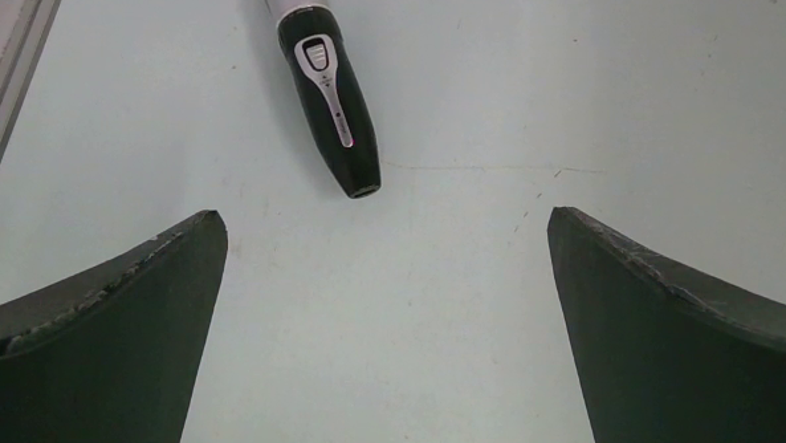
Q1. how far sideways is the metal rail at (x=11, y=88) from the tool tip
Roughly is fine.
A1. 284 mm left.

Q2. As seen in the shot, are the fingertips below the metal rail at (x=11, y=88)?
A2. Yes.

